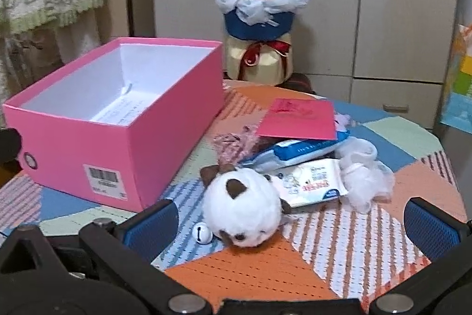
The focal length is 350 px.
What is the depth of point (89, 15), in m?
1.185
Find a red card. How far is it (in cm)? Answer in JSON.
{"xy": [302, 119], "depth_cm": 43.6}
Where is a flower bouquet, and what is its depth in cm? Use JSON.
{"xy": [260, 15], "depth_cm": 86.0}
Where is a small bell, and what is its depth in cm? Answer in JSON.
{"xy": [203, 233], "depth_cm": 32.4}
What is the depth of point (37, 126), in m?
0.316
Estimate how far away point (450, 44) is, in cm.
114.1
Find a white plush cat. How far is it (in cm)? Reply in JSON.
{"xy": [243, 209], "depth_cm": 29.6}
